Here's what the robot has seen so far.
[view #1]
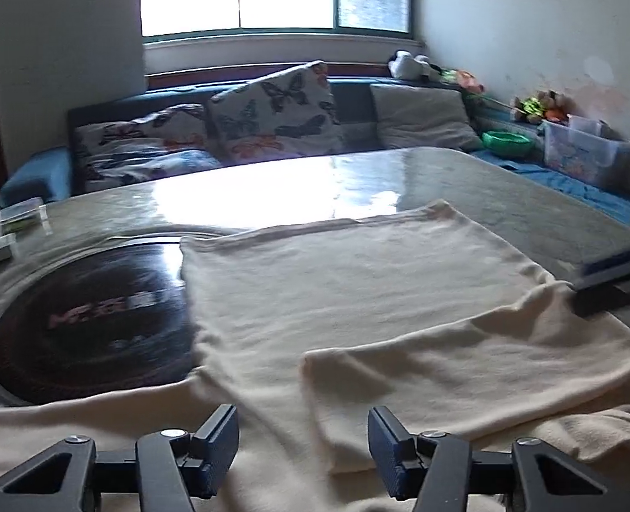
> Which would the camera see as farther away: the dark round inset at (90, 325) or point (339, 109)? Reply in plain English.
Comparing the dark round inset at (90, 325) with point (339, 109), the object at greater depth is point (339, 109).
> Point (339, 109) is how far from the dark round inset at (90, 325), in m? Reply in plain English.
The distance of the dark round inset at (90, 325) from point (339, 109) is about 2.073 metres.
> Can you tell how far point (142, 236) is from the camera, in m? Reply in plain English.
By my estimate, point (142, 236) is 0.421 metres from the camera.
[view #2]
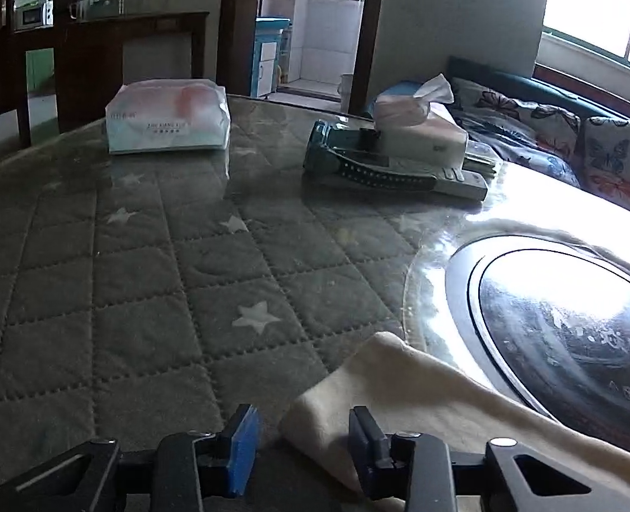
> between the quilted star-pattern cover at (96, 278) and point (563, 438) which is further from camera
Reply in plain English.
Checking the quilted star-pattern cover at (96, 278) against point (563, 438), the farther from the camera turns out to be the quilted star-pattern cover at (96, 278).
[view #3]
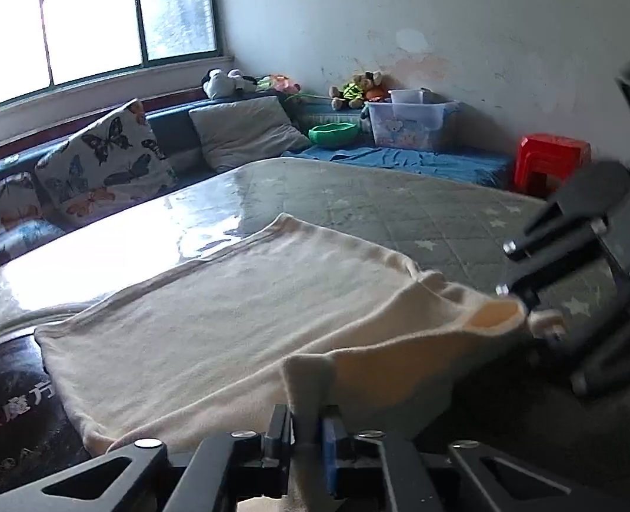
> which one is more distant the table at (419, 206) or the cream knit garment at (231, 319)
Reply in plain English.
In this photo, of the table at (419, 206) and the cream knit garment at (231, 319), the more distant one is the table.
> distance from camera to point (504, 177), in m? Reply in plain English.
Point (504, 177) appears at a camera distance of 1.723 metres.
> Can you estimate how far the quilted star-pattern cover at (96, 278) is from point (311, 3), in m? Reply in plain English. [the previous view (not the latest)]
Measured point to point, point (311, 3) and the quilted star-pattern cover at (96, 278) are 4.356 metres apart.
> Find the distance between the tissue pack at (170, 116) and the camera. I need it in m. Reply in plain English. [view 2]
The depth of the tissue pack at (170, 116) is 0.384 metres.
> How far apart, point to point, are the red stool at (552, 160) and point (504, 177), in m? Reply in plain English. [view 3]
distance from the red stool at (552, 160) to point (504, 177) is roughly 0.237 metres
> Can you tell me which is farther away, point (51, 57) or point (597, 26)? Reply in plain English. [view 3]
From the camera's viewpoint, the farther of point (51, 57) and point (597, 26) is point (51, 57).
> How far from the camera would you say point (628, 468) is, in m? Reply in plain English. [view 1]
The depth of point (628, 468) is 0.145 metres.
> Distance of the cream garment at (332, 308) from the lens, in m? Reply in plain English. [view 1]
Along the camera's viewing axis, the cream garment at (332, 308) is 0.289 metres out.
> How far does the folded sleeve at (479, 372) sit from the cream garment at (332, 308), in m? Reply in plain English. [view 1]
Going straight from the cream garment at (332, 308) to the folded sleeve at (479, 372) covers 0.107 metres.
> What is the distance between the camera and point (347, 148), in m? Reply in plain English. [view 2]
Point (347, 148) has a depth from the camera of 0.423 metres.
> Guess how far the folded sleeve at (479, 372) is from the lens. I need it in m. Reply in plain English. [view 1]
Relative to the camera, the folded sleeve at (479, 372) sits at a depth of 0.226 metres.
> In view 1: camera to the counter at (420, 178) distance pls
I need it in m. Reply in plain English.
The camera is separated from the counter at (420, 178) by 0.587 metres.
